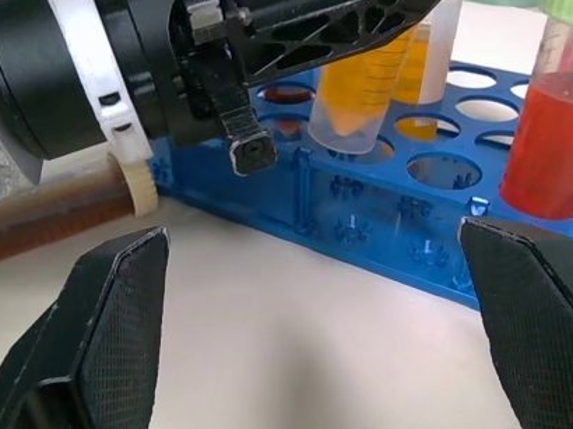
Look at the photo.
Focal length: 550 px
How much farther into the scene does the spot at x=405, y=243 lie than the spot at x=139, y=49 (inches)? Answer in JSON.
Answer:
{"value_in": 2.7}
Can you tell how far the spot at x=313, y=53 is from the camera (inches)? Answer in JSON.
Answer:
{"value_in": 6.1}
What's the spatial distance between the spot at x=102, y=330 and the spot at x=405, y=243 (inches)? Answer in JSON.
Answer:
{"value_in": 6.3}
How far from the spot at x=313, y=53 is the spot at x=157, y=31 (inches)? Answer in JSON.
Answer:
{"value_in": 1.7}
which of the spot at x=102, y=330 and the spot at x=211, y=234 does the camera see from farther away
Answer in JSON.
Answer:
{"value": "spot at x=211, y=234"}
